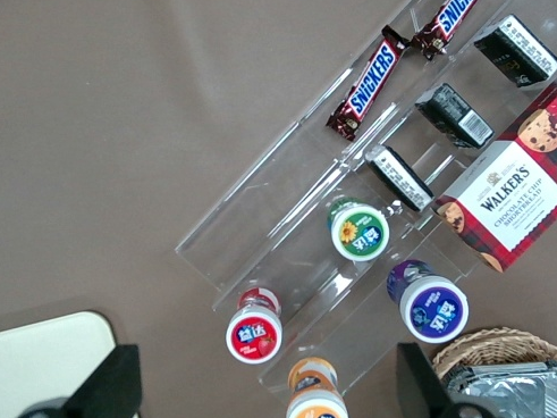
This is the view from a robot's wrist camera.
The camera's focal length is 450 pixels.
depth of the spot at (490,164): 376 millimeters.
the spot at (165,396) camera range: 607 millimeters.
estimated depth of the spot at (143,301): 591 millimeters.
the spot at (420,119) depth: 545 millimeters.
